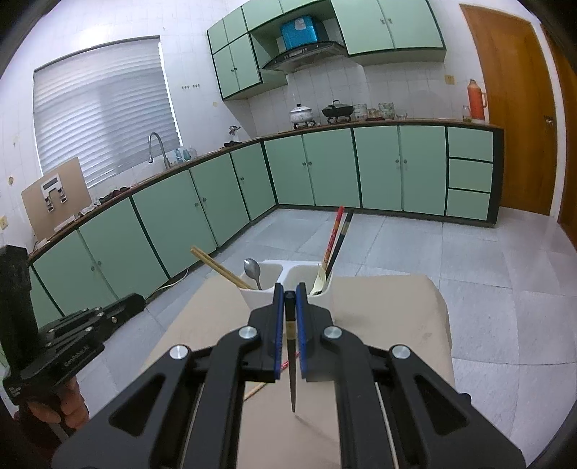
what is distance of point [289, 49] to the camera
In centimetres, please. The distance between the lens and point [289, 49] is 142.3 centimetres.
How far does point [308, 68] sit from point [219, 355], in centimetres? Point [308, 68] lies at a distance from point [219, 355] of about 254.2 centimetres.
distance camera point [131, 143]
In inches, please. Relative to the camera, point [131, 143] sits at a depth of 57.5 inches.
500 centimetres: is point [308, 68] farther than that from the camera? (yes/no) no
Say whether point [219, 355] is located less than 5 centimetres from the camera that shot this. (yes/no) no
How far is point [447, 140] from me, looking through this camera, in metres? In this image, the depth of point [447, 140] is roughly 1.124 metres.
